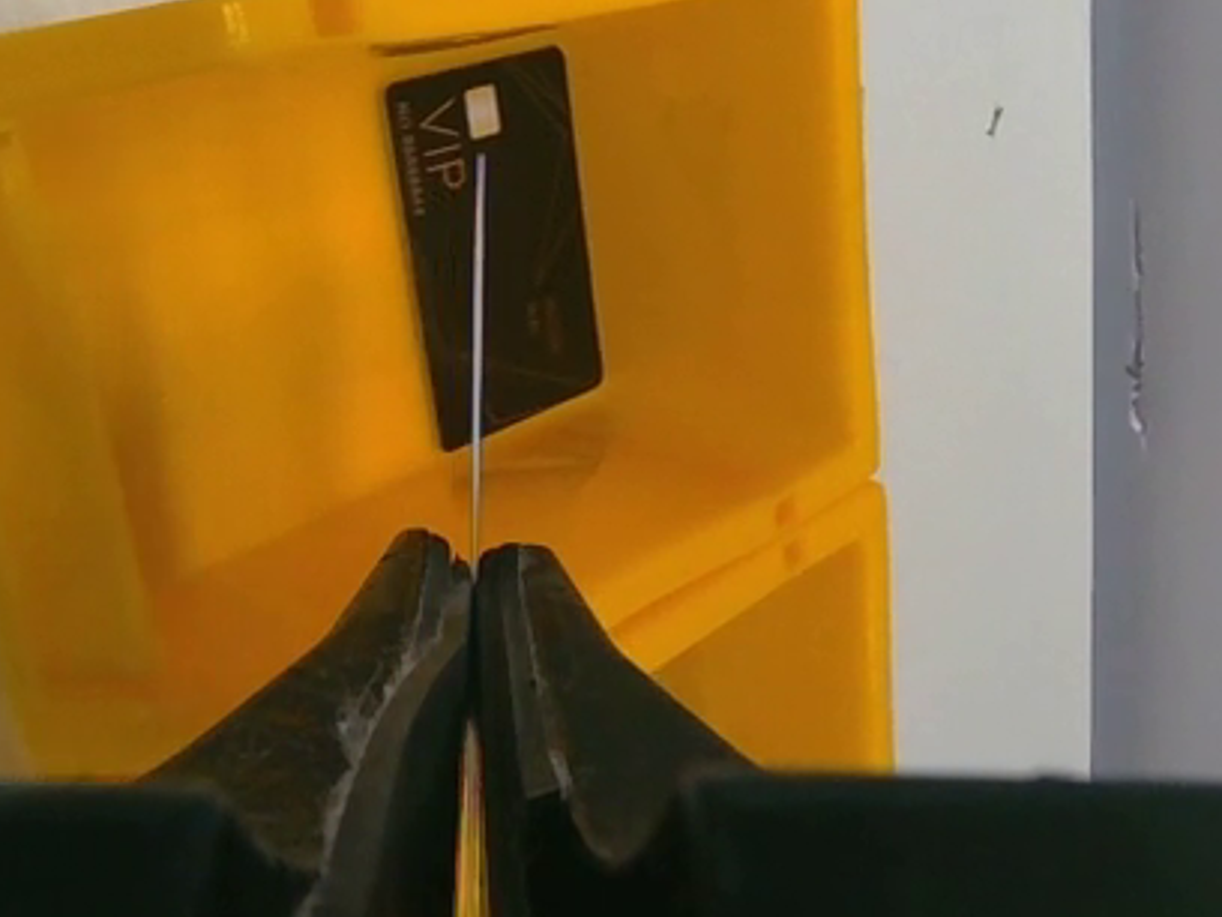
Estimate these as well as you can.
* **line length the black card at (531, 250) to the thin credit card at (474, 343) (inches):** 1.1
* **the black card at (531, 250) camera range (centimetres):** 30.9
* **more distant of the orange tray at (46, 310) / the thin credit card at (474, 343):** thin credit card
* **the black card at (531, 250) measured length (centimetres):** 8.5
